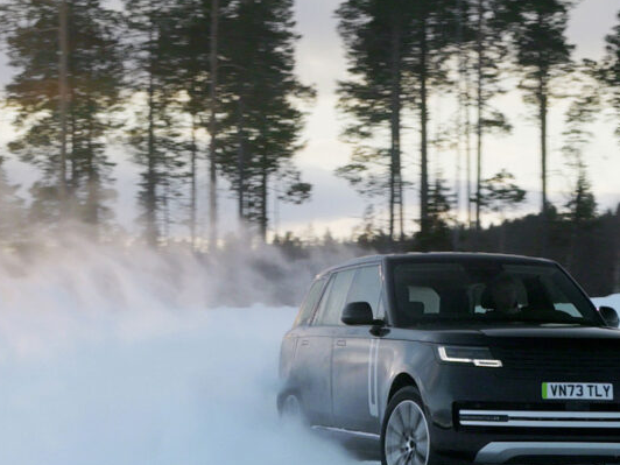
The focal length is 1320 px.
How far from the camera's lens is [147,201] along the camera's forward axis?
56.3 meters

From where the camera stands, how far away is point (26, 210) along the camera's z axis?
44455 mm

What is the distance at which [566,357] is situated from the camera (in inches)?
338

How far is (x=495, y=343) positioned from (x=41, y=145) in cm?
3599

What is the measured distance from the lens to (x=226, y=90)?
46284 mm

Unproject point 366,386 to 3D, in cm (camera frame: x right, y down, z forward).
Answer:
(41, 111, 957)

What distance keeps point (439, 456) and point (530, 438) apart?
581 millimetres

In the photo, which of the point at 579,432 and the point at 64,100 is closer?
the point at 579,432

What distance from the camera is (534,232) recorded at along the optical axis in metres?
54.9

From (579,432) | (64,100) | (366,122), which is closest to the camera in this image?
(579,432)

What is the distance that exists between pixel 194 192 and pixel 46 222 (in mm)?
12334

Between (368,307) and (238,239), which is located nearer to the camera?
(368,307)

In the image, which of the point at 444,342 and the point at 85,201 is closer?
the point at 444,342

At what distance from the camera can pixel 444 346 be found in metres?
8.67

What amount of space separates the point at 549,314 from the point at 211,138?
37751mm

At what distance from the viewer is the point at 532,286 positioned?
9.96 meters

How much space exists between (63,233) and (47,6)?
27.8 ft

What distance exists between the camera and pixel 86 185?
45360 mm

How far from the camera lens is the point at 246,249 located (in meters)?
49.8

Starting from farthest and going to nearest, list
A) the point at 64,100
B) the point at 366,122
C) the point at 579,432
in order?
the point at 366,122 → the point at 64,100 → the point at 579,432

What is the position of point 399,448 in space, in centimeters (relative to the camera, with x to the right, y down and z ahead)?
(60, 146, 901)

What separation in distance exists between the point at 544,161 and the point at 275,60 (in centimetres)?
1267

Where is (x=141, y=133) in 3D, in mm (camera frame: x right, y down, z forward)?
(-6712, -3950, 52165)
